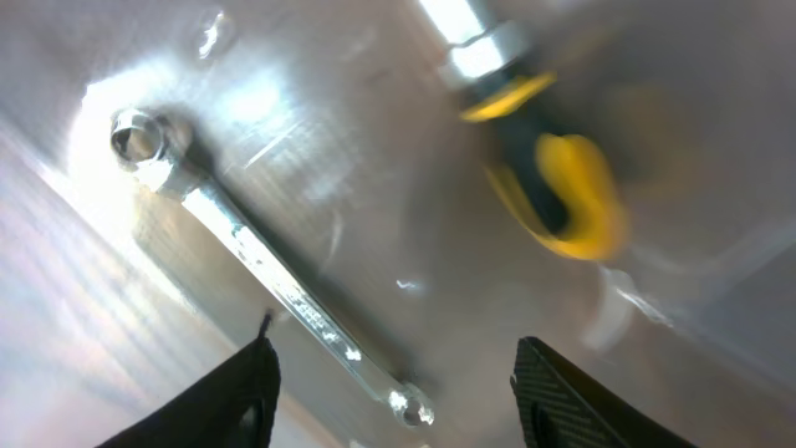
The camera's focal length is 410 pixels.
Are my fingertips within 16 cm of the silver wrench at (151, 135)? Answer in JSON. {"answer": true}
